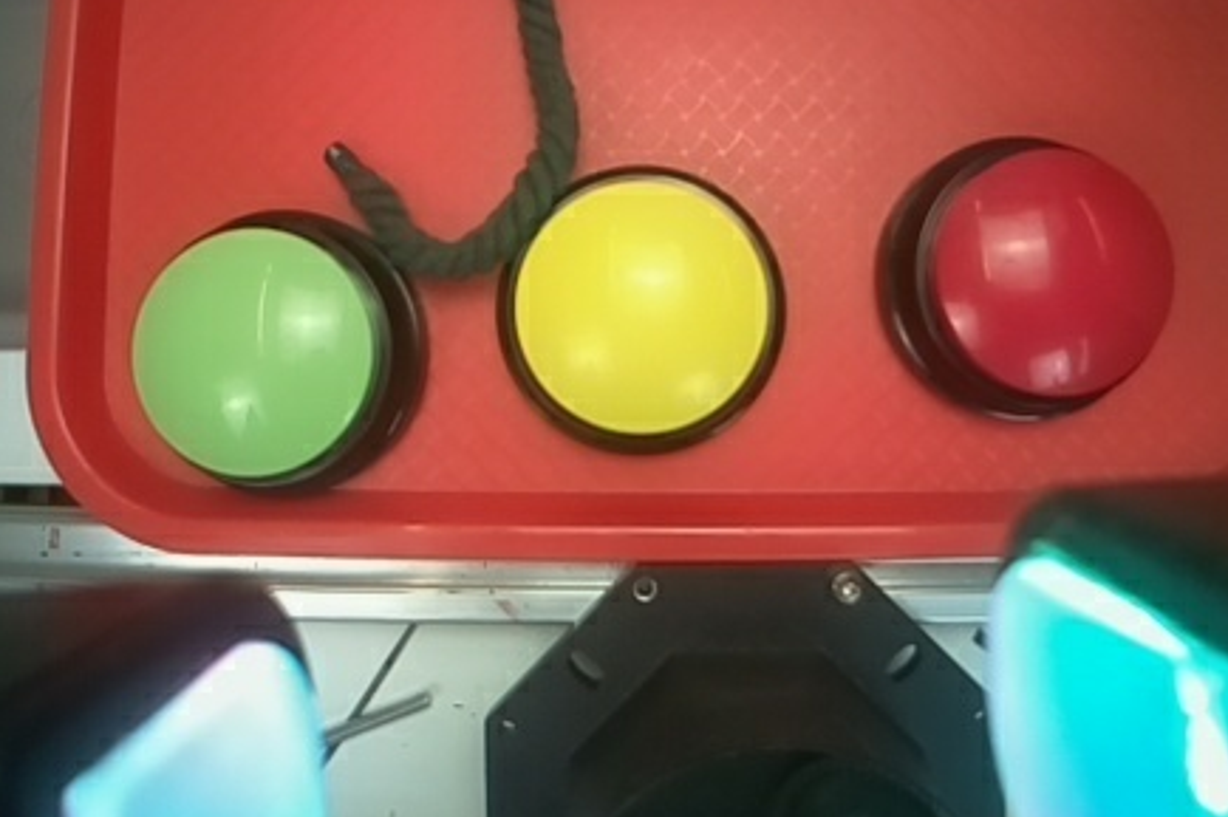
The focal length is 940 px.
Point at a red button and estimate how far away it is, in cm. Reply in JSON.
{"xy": [1048, 272], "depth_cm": 25.3}
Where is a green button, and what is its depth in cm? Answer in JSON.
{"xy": [261, 354], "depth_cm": 24.2}
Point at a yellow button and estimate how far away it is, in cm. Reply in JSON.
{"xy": [640, 306], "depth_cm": 25.1}
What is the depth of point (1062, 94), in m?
0.298
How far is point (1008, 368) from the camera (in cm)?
25.7
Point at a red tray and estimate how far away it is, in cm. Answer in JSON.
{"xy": [937, 4], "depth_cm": 29.9}
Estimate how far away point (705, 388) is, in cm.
25.3
